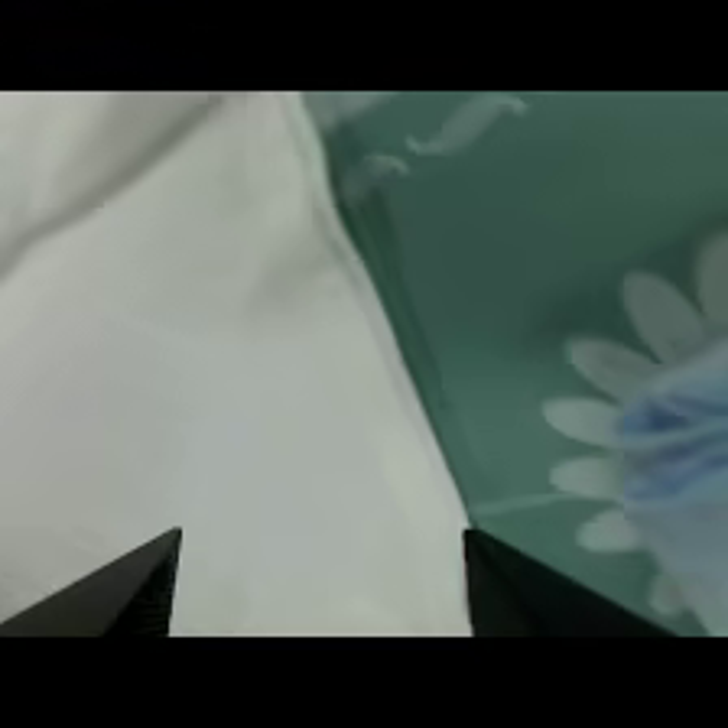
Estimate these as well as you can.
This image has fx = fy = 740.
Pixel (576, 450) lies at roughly 21.9 centimetres from the camera.
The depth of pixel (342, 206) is 23.1 centimetres.
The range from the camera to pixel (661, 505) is 21.0 centimetres.
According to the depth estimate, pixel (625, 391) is 20.4 centimetres from the camera.
